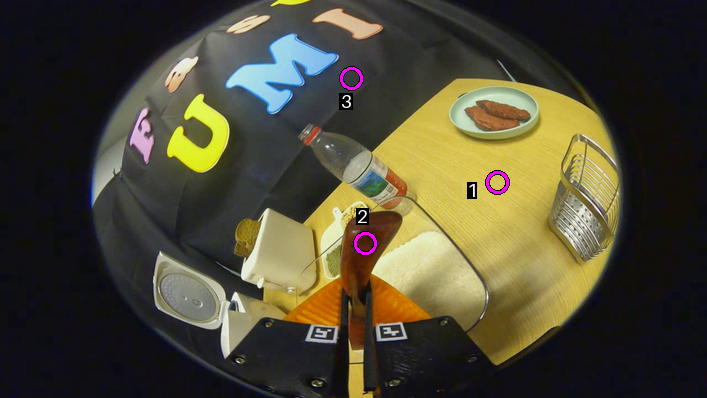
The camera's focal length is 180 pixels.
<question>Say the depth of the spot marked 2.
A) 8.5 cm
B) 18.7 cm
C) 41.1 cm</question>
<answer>A</answer>
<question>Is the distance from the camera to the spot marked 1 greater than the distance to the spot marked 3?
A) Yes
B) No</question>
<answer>B</answer>
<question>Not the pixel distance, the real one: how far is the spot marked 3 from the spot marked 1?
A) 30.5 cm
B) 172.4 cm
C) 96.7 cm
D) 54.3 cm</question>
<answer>D</answer>
